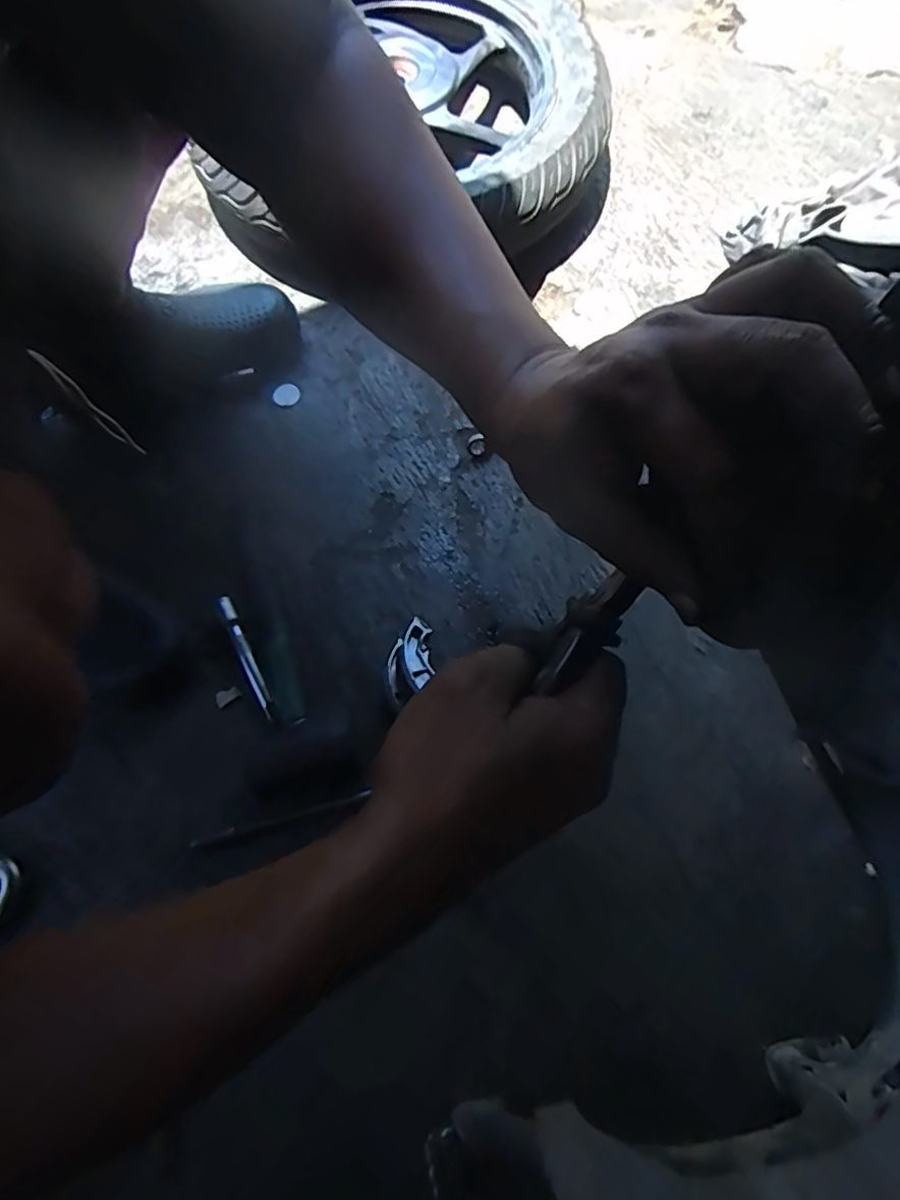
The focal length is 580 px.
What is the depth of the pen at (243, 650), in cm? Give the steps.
Edges: (221, 597), (272, 722)
True size across the view ≈ 12.2 cm
Size in pixels = √((272 − 221)² + (722 − 597)²) = 135 px
Depth = focal length × true size ÷ size in pixels = 580 × 12.2 ÷ 135 = 52.4 cm
